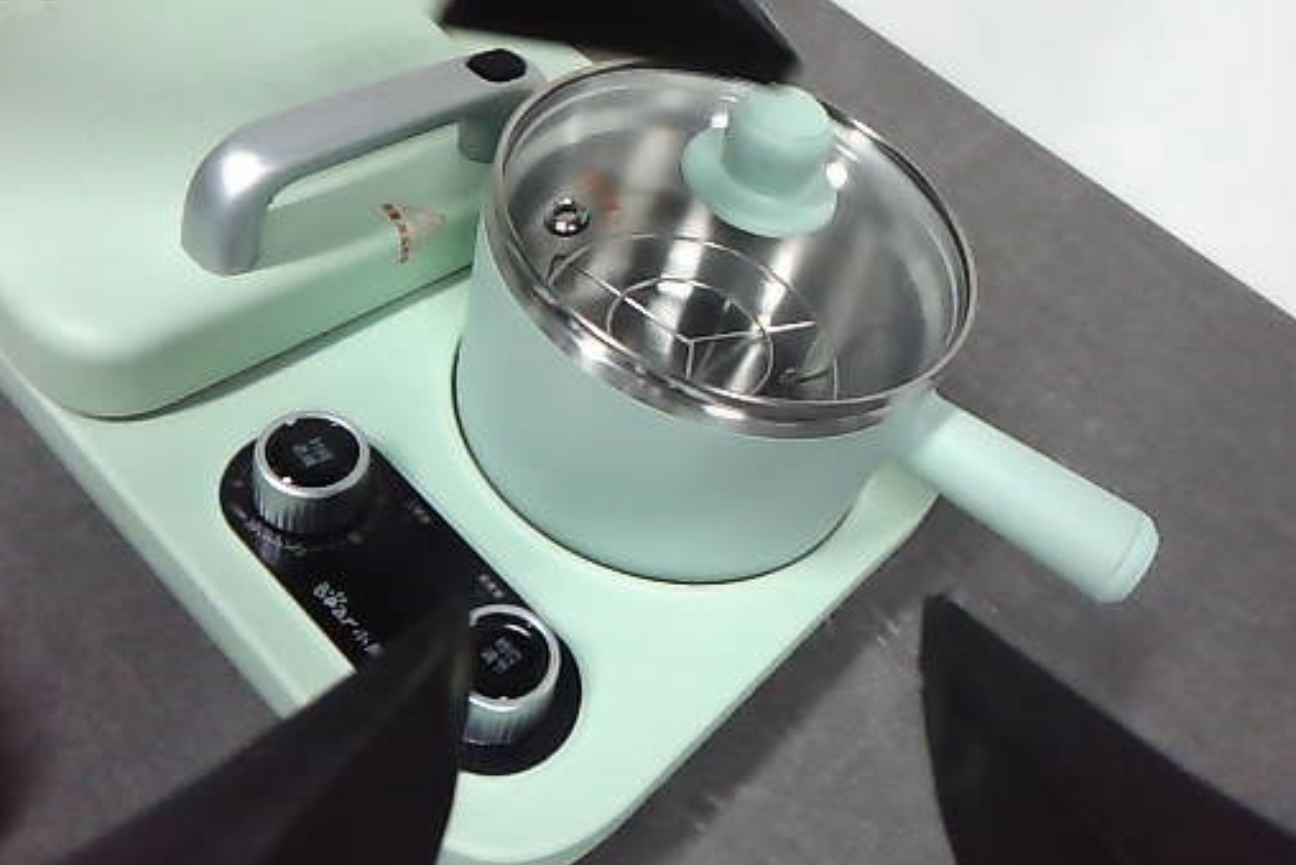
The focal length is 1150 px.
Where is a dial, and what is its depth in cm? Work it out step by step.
Pixel: (312, 463)
Opposite edges: (312, 412), (312, 537)
Apparent span = 537 - 412 = 125 px
True span ≈ 3.8 cm
Depth = focal length · true span / apparent span = 1150 · 3.8 / 125 = 35.0 cm
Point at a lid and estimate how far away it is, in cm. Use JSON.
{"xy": [682, 297], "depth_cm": 40.8}
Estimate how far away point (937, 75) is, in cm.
74.5
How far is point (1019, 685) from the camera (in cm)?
10.0
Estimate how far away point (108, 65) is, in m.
0.407
